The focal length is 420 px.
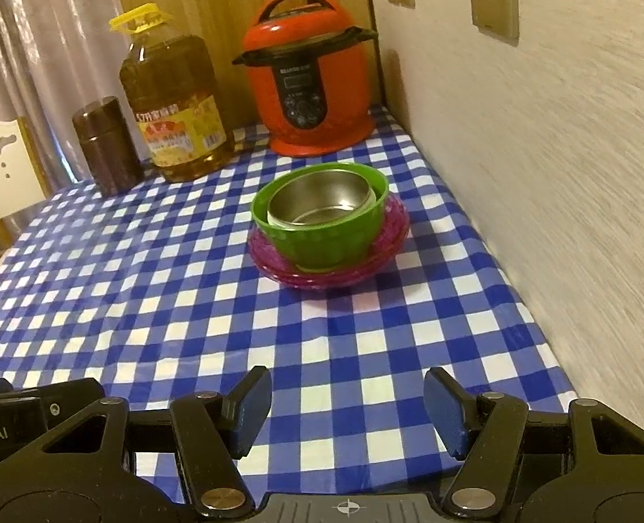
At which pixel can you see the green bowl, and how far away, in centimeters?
(326, 235), 41.0 centimeters

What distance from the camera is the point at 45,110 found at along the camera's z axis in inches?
61.86

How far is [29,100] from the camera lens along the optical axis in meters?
1.494

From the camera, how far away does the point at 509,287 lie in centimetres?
41.7

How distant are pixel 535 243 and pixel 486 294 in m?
0.084

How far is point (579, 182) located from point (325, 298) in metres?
0.289

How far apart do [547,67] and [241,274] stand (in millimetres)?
415

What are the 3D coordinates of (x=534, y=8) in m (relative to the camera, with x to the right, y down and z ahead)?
(0.155, -0.191, 0.248)

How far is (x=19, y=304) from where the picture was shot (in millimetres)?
592

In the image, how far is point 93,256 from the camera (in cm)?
66.0

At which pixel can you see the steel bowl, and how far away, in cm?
[320, 205], 50.1 cm

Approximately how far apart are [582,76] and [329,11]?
1.716 ft

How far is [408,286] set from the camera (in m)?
0.455

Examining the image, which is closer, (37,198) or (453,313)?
(453,313)

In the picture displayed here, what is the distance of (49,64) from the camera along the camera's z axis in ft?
4.779

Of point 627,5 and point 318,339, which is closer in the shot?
point 627,5

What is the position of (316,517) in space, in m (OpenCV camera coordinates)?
(-0.001, 0.036, 0.053)

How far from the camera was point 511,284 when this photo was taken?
1.413 feet

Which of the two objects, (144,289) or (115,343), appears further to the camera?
(144,289)
